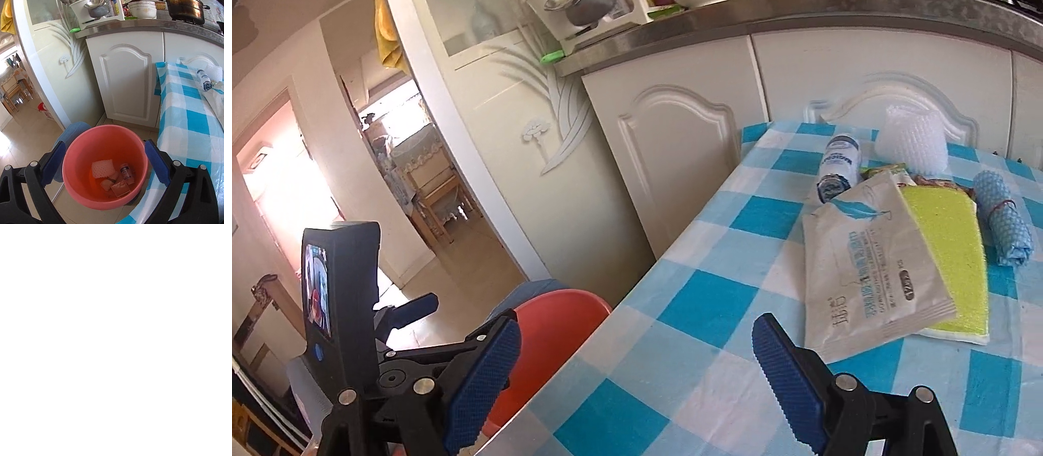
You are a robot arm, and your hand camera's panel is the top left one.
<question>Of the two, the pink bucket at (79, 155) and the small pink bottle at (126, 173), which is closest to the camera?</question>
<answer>Closer: the pink bucket</answer>
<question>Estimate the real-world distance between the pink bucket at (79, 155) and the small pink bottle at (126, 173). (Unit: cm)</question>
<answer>They're about 20.2 cm apart.</answer>
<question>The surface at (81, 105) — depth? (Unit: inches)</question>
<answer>Looks like 27.6 in.</answer>
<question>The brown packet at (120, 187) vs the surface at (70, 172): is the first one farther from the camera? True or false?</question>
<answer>true</answer>
